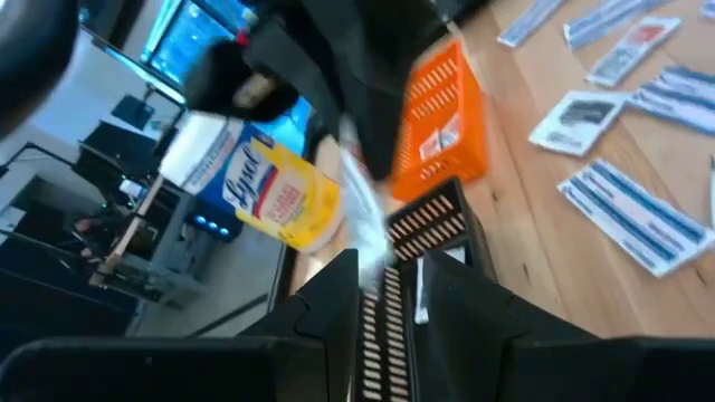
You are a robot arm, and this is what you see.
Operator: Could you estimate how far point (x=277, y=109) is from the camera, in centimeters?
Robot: It's about 22.7 cm away.
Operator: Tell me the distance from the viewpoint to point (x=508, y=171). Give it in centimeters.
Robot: 31.0 cm from the camera.
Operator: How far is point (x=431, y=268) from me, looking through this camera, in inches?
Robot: 3.8 in or so.
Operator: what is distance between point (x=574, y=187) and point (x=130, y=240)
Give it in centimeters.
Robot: Roughly 377.3 cm.
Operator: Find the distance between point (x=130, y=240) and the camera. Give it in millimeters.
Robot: The camera is 3268 mm from point (x=130, y=240).
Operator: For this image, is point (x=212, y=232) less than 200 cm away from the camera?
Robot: no
